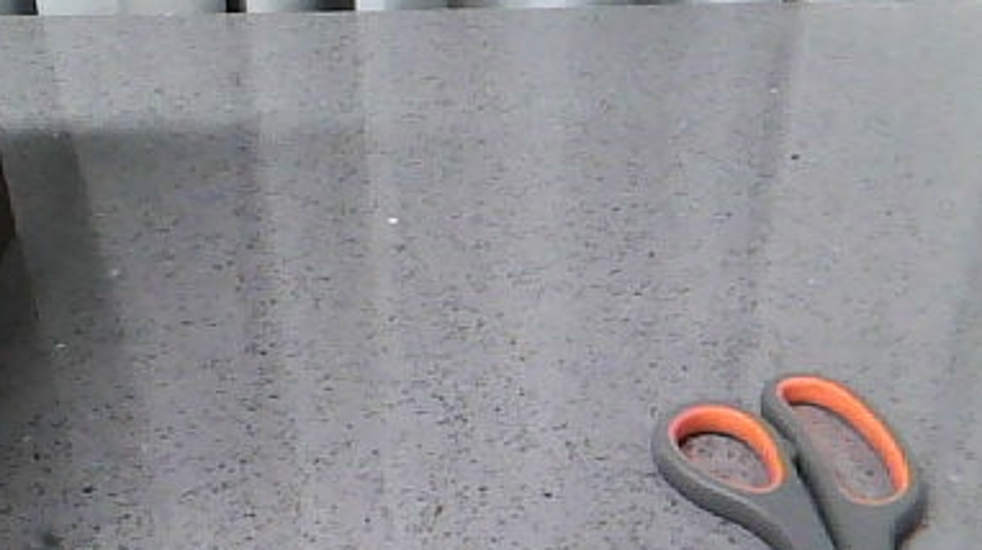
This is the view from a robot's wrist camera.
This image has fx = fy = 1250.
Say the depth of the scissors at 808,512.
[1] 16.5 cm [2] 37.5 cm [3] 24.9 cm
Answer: [2] 37.5 cm
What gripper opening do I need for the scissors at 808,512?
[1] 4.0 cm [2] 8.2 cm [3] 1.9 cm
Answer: [2] 8.2 cm
